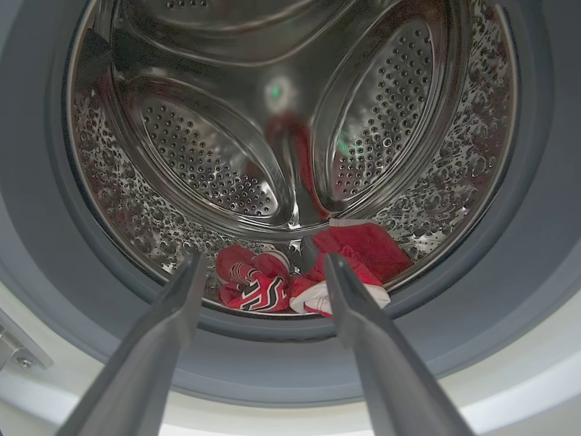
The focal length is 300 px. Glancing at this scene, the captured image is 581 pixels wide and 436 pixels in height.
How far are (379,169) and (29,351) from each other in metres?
0.47

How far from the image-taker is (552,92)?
0.14 meters

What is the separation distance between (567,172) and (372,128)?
336mm

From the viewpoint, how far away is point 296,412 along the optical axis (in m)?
0.25

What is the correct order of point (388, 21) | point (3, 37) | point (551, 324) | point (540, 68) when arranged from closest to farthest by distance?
point (3, 37) < point (540, 68) < point (551, 324) < point (388, 21)

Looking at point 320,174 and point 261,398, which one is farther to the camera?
point 320,174

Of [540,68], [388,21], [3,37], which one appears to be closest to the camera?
[3,37]

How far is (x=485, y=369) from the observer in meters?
0.22

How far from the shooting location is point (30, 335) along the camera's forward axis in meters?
0.18

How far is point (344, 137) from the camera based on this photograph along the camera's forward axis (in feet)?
1.53

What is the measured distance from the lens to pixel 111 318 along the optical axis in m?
0.19

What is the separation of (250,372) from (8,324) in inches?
6.74

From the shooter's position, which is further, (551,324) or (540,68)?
(551,324)

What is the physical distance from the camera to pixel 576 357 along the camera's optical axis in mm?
195

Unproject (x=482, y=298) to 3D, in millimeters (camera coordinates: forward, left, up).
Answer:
(194, -124, -52)

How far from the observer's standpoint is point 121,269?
0.719 feet

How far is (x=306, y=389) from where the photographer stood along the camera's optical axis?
244 millimetres

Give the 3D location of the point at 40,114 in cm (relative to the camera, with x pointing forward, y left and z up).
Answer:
(14.9, 13.5, 5.6)

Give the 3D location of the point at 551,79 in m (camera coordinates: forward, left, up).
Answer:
(0.135, -0.115, 0.061)

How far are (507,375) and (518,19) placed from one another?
0.747ft

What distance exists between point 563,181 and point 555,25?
0.227 ft

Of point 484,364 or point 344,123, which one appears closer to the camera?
point 484,364

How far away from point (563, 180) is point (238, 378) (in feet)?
0.79
